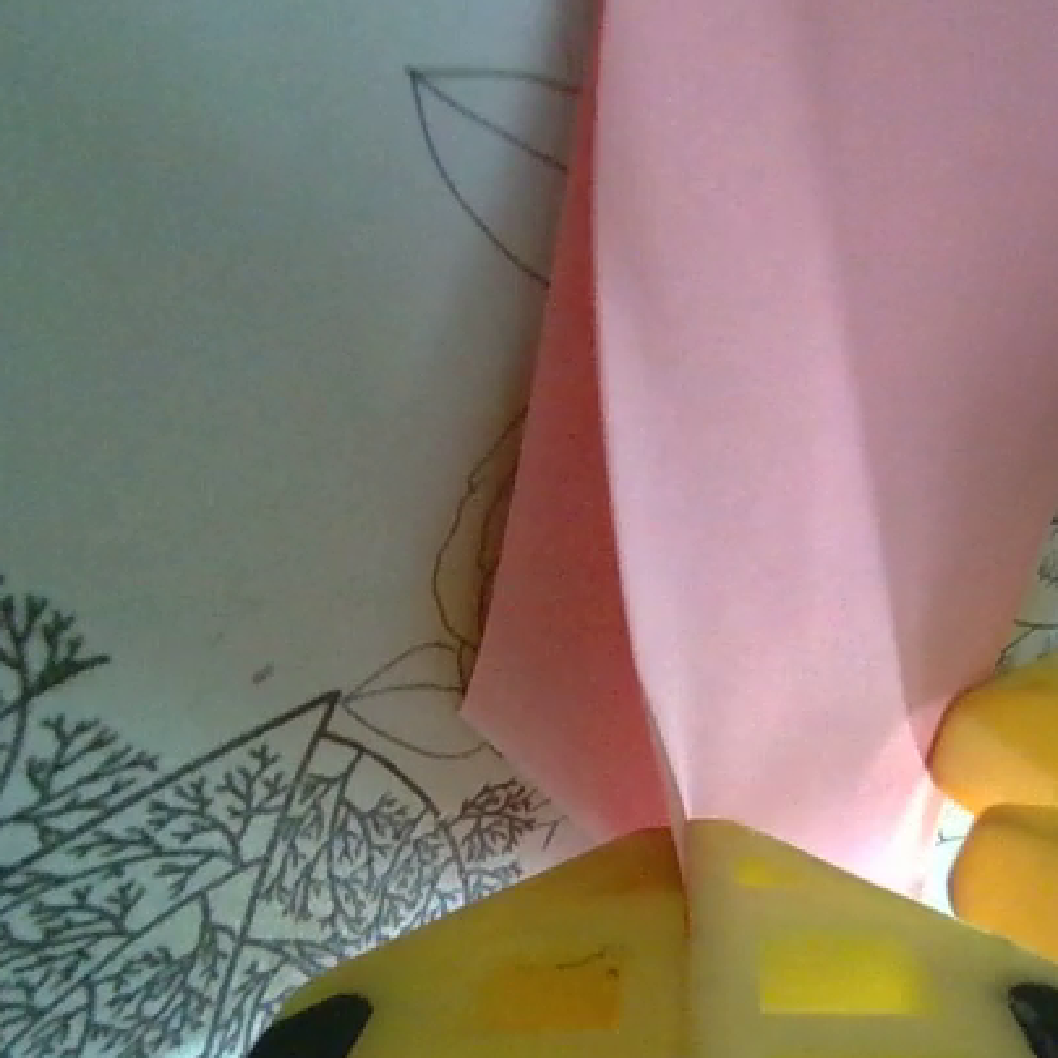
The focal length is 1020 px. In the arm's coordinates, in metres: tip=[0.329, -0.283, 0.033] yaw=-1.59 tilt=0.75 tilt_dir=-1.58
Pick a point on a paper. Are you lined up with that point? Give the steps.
Paper: pixel (871, 346)
Where the gripper would land if it went straight down: (594, 801)
Error right in the picture ≈ 0.037 m
Error up in the picture ≈ 0.040 m
Picture right, in the arm's axes = (cos(yaw), sin(yaw)) = (cos(-1.59), sin(-1.59)) = (-0.019, -1.000)
Picture up, in the arm's axes = (-sin(yaw), cos(yaw)) = (1.000, -0.019)
Move = error right × picture right + error up × picture up = 0.037 × (-0.019, -1.000) + 0.040 × (1.000, -0.019) = (0.039, -0.038) m
Goal = tip + move = (0.329, -0.283) + (0.039, -0.038) = (0.368, -0.321) m
Length of the move = √(0.039² + (-0.038)²) = 0.054 m
Lined up (within 0.02 m)? 0.054 ≥ 0.02, so no
